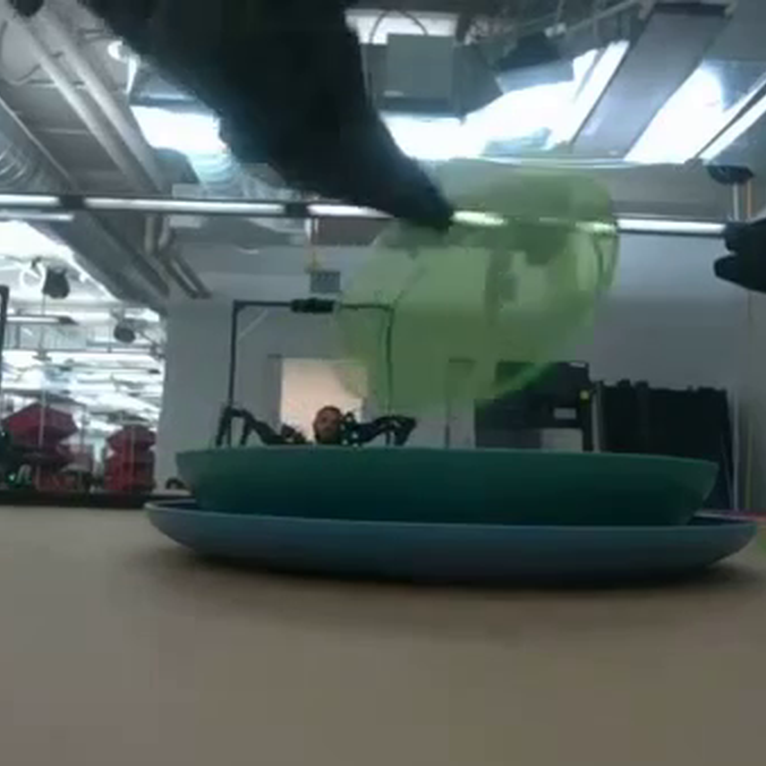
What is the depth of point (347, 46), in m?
0.269
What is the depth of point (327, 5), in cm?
31.5
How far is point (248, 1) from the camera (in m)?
0.211
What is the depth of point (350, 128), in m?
0.289
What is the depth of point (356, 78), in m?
0.278
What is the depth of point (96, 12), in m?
0.300
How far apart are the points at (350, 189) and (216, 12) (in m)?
0.091
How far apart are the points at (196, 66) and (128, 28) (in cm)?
9.5
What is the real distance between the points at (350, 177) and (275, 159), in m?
0.030
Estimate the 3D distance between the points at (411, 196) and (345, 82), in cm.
4.9
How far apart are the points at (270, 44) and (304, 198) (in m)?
0.137
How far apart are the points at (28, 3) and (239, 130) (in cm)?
10.8
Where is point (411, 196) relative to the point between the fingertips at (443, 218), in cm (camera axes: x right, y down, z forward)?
-1.3, -0.7, -0.8
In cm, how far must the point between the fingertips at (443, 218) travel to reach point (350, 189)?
4.0
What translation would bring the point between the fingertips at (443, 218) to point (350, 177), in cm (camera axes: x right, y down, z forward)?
-3.7, -1.3, -1.3
